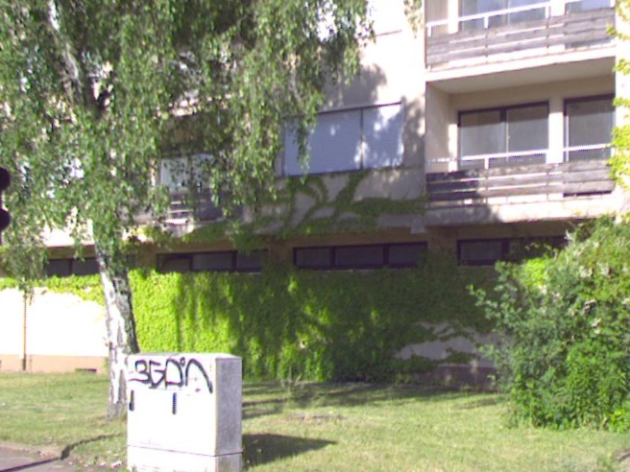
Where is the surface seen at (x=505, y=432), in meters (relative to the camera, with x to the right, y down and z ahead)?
(2.31, 2.30, 11.41)

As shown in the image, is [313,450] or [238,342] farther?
[238,342]

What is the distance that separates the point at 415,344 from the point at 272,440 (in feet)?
35.0

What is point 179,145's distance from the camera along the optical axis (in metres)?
11.7

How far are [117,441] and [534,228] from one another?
1134cm

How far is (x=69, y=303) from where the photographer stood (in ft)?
86.1

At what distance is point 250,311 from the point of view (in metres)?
23.0

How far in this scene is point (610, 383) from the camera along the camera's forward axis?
11.1 m

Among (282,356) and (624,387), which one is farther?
(282,356)

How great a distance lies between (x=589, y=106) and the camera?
19468 mm

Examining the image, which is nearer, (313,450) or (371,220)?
(313,450)

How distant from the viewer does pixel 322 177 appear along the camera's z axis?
2086 cm

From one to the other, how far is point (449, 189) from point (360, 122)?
8.39 feet

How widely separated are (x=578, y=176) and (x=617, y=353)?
23.8ft

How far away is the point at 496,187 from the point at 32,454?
1111cm

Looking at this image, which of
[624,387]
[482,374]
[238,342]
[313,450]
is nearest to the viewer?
[313,450]

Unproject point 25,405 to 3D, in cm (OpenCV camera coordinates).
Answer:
(-480, 273, 1580)

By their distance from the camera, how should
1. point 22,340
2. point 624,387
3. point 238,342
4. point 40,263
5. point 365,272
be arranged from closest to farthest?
1. point 624,387
2. point 40,263
3. point 365,272
4. point 238,342
5. point 22,340

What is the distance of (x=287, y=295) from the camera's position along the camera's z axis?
2244cm

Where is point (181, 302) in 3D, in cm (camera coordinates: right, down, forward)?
(-333, 164, 2406)

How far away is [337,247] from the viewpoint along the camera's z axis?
22.0m

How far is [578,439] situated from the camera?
419 inches

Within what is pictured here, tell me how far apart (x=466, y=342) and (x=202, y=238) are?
6.58 meters
